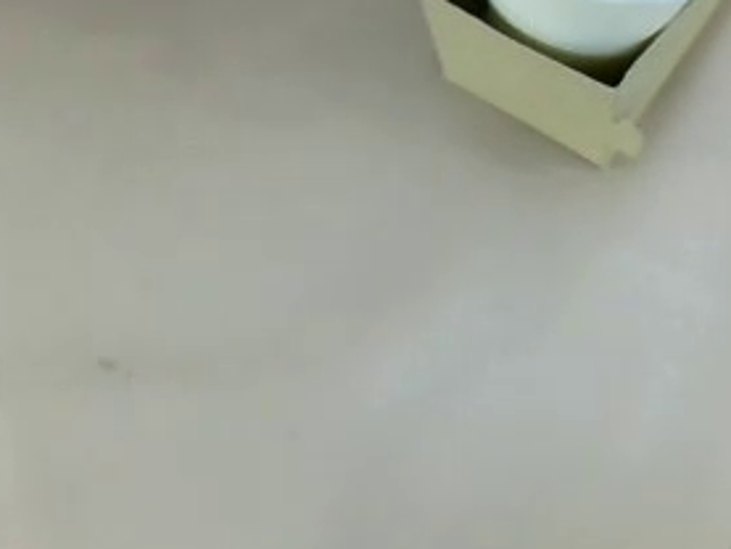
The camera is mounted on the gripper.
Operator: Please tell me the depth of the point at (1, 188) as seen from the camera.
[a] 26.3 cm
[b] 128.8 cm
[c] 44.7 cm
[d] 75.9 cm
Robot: [c]
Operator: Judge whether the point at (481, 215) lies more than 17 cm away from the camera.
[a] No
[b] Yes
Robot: [b]
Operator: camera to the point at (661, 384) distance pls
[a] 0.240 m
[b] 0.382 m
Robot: [b]
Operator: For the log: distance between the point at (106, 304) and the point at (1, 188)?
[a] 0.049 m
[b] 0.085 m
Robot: [b]
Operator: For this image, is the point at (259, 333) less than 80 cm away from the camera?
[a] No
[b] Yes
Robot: [b]
